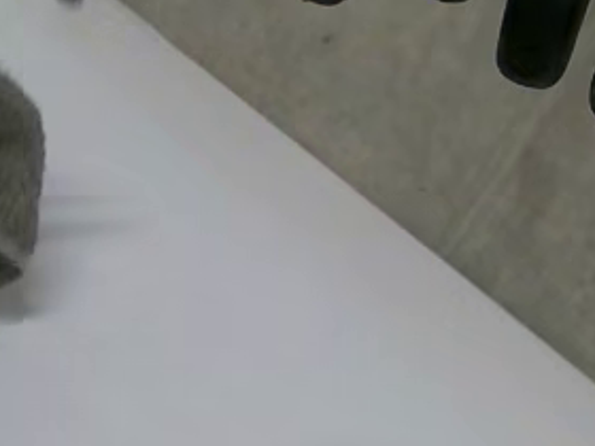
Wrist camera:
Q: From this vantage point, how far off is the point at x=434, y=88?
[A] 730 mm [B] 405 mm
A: A
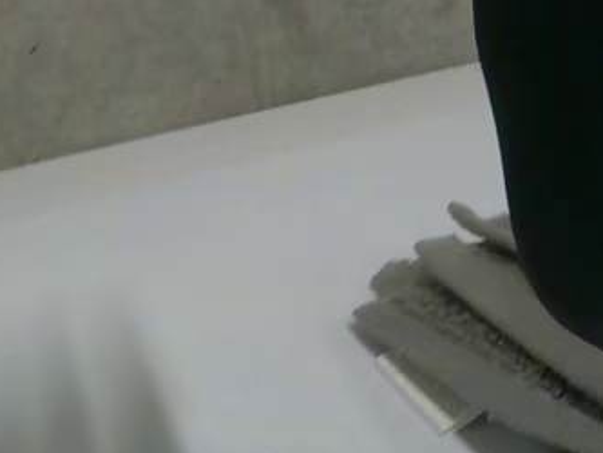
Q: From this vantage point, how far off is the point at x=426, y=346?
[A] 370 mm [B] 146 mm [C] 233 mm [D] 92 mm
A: A
